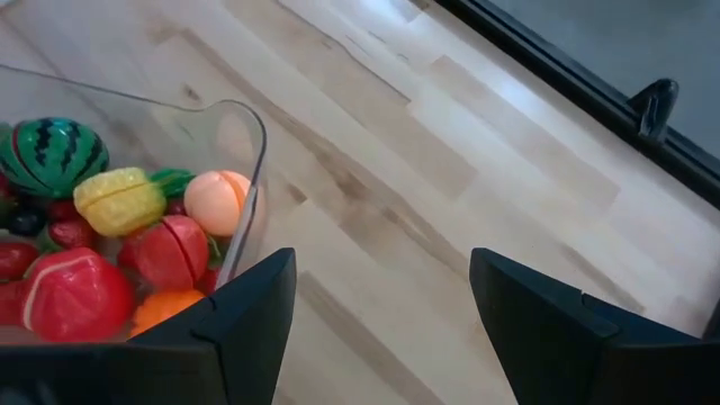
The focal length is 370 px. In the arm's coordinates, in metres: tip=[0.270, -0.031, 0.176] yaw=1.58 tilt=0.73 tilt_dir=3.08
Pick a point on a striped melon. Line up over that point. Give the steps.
Striped melon: pixel (53, 151)
Going straight down, the gripper lands at: (357, 312)
Gap right in the image ~ -0.214 m
Gap up in the image ~ 0.099 m
Image right, in the arm's axes = (cos(yaw), sin(yaw)) = (cos(1.58), sin(1.58)) = (-0.009, 1.000)
Image up, in the arm's axes = (-sin(yaw), cos(yaw)) = (-1.000, -0.009)
Move = gap right * image right + gap up * image up = -0.214 * (-0.009, 1.000) + 0.099 * (-1.000, -0.009) = (-0.097, -0.215) m
New position = tip + move = (0.270, -0.031) + (-0.097, -0.215) = (0.173, -0.246) m
Length of the move = sqrt((-0.097)**2 + (-0.215)**2) = 0.236 m
Lined up to begin with (within 0.02 m)? 0.236 >= 0.02, so no
